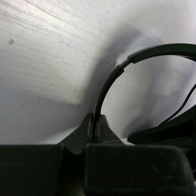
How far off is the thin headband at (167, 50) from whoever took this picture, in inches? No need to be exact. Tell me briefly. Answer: The thin headband at (167, 50) appears at a camera distance of 4 in.
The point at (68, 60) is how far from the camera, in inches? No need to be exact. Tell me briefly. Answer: The distance between the lens and the point at (68, 60) is 4 in.
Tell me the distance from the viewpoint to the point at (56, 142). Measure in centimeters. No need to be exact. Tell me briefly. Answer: From where the picture was taken, the point at (56, 142) is about 14 cm away.
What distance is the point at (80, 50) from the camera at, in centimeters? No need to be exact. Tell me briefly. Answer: The depth of the point at (80, 50) is 11 cm.
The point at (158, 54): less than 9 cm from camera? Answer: No
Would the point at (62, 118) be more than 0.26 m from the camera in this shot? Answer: No
